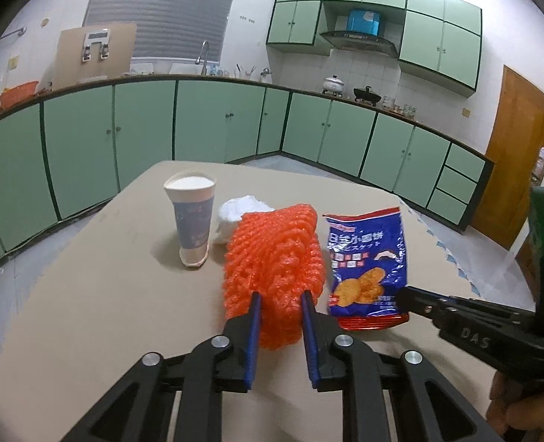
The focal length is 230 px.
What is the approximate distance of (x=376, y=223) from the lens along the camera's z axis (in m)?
0.22

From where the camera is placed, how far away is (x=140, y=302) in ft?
0.54

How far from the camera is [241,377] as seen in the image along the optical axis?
0.191 feet

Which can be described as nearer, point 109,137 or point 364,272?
point 364,272

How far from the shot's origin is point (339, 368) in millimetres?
61

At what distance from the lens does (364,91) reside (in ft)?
6.03

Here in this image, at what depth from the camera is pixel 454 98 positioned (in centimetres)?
154.6

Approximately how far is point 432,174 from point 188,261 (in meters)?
2.10

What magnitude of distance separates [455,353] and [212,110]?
5.871 ft

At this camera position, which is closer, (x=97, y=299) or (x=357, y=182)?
(x=97, y=299)

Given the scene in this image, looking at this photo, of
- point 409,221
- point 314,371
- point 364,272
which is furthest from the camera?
point 409,221

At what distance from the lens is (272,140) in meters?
2.31

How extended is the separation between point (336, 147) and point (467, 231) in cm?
160.5

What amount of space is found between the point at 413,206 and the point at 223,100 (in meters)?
1.87

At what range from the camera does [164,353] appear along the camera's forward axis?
13.1 cm

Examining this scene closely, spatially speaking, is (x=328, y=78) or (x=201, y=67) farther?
(x=328, y=78)

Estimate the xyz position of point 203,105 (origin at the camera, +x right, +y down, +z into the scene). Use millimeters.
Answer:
(-491, -833, 1439)

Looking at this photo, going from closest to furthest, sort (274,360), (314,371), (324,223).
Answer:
1. (314,371)
2. (274,360)
3. (324,223)

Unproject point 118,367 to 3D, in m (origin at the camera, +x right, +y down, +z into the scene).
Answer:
(-0.112, 0.101, 0.110)

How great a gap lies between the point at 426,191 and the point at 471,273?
2.847ft

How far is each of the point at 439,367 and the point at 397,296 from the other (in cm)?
9.1

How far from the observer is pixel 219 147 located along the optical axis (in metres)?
1.75

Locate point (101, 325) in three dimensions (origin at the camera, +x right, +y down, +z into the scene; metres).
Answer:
(-0.142, 0.081, 0.134)
